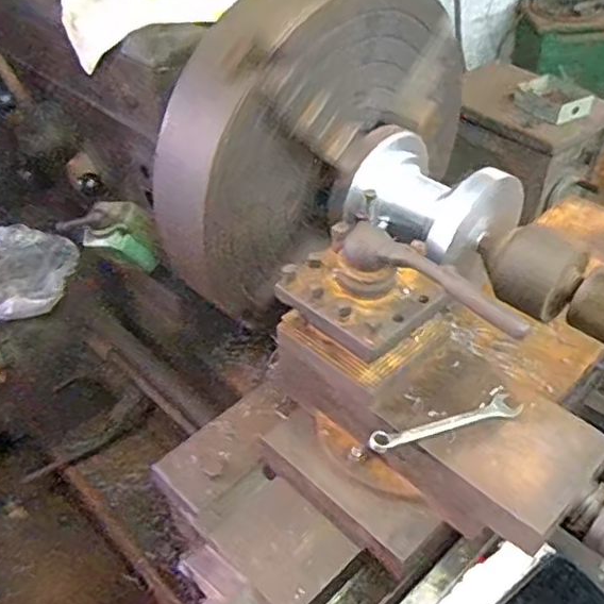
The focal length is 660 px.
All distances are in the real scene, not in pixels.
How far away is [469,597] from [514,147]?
64.35 inches

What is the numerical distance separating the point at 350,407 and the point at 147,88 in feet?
1.60

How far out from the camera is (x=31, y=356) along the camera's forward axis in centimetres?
124.2

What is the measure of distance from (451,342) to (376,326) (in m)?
0.14

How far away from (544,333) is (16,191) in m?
0.89

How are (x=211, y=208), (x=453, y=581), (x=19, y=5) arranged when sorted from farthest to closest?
1. (x=19, y=5)
2. (x=211, y=208)
3. (x=453, y=581)

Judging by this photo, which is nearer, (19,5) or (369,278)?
(369,278)

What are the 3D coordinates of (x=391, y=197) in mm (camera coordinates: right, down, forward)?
(110, -128, 812)

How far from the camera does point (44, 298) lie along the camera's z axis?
1116 millimetres

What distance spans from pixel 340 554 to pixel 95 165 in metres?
0.68

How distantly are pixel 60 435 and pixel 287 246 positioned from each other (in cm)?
74.7

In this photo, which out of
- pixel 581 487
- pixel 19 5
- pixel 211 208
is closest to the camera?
pixel 581 487

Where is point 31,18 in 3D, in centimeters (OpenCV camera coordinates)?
(-43.9, -46.0, 106.9)

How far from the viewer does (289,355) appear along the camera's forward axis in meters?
0.73

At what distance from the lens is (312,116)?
74.2cm

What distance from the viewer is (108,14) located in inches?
35.12

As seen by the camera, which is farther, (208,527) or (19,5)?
(19,5)

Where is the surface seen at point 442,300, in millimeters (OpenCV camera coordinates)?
(142, -2, 670)

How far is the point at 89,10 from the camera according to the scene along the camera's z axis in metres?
0.89

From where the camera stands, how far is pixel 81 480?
4.465ft

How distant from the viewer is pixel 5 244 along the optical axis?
1206mm

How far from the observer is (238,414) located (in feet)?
2.76

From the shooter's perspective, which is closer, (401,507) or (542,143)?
(401,507)
